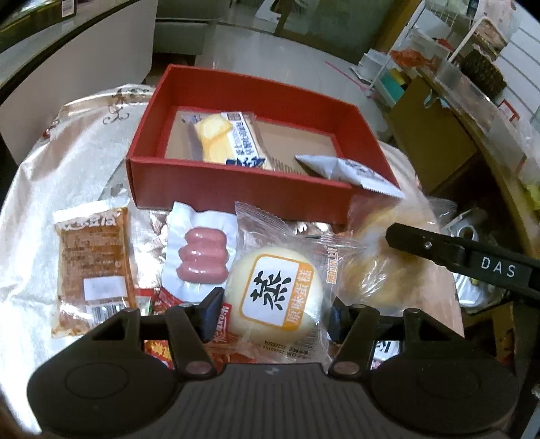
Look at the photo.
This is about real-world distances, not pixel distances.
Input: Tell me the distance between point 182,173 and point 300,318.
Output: Somewhere around 14.4 cm.
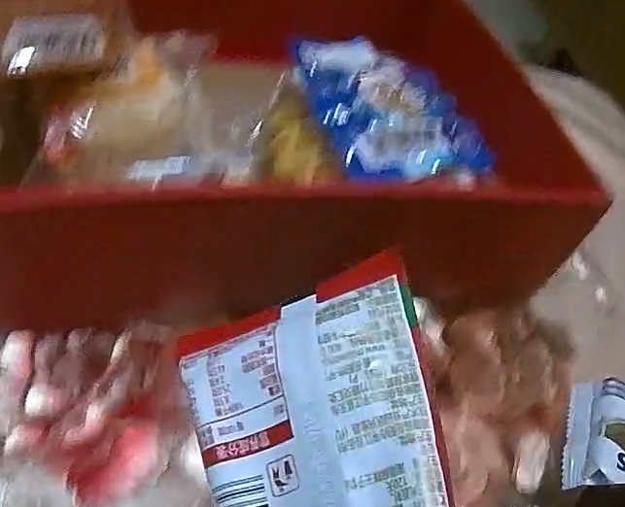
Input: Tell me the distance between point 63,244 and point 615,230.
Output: Somewhere around 32.2 cm.
